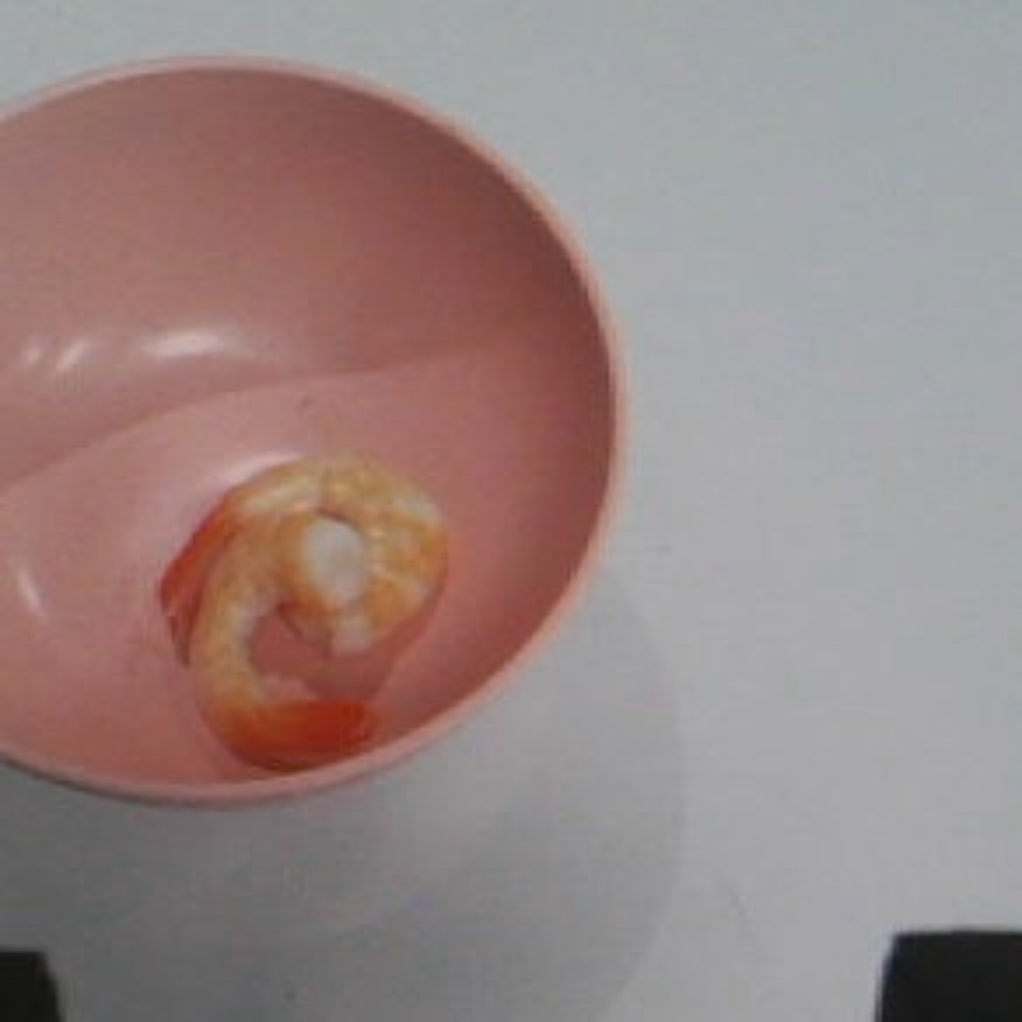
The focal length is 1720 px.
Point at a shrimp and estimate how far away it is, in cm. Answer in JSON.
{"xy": [327, 540], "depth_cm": 30.5}
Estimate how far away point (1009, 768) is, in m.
0.328
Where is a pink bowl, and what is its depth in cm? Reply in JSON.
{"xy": [173, 278], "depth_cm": 32.8}
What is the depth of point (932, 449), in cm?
35.2
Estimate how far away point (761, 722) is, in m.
0.329
